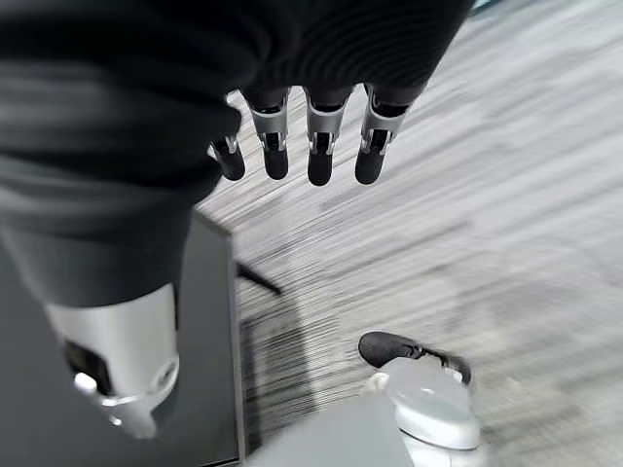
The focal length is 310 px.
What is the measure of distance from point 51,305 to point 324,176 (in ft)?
0.521

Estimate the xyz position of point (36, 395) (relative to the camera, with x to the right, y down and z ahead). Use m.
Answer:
(-0.217, 0.121, 0.254)

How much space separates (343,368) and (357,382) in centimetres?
4.2

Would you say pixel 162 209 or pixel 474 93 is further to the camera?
pixel 474 93

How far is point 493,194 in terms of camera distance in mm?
616

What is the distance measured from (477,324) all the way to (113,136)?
2.012 feet

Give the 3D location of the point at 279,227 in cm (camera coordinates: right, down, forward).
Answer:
(-5.4, -6.5, 90.9)

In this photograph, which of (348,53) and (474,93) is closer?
(348,53)

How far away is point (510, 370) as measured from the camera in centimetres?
48.8

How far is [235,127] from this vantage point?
7.5cm

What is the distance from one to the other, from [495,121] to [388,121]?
711 mm

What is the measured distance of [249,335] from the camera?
2.636 feet

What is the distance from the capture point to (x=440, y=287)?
0.594 m

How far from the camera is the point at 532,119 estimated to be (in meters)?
0.641

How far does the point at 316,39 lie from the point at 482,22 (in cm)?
104.1

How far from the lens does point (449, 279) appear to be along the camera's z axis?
592 millimetres

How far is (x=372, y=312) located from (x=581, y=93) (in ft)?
1.994

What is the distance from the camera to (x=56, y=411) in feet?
0.859

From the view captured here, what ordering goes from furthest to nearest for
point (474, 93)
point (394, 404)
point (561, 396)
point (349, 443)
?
point (474, 93)
point (561, 396)
point (394, 404)
point (349, 443)

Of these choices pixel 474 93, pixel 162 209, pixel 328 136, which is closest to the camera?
pixel 162 209

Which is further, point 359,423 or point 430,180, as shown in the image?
point 430,180

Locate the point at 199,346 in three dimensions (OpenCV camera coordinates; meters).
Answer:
(-0.135, 0.133, 0.418)

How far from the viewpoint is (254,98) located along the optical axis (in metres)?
0.135
